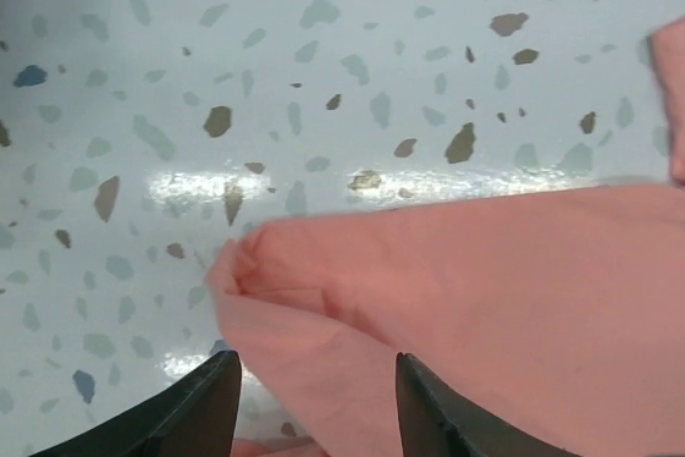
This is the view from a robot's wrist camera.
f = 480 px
Left or right of the claw is the salmon-pink t-shirt near 493,303?
=> Right, as far as I can tell.
Is the gripper going to be short of the salmon-pink t-shirt near 493,303 even after moving 20 centimeters in the direction it points?
=> No
